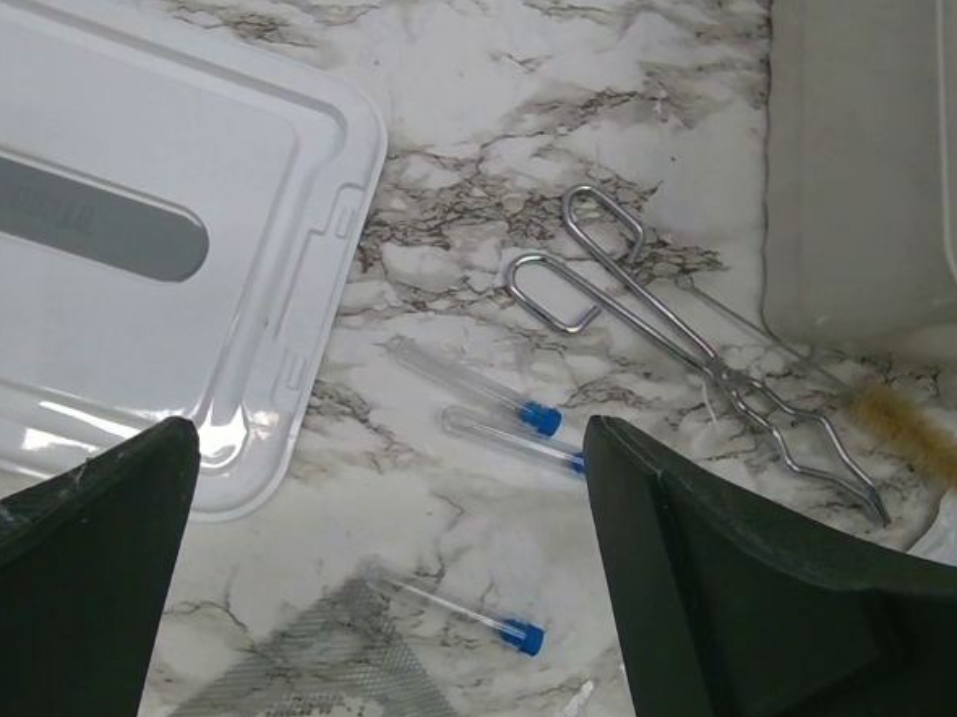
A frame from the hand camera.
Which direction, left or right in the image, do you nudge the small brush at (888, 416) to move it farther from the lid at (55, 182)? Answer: right
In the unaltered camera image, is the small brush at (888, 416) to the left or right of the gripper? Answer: right
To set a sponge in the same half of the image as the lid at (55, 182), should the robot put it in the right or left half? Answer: left
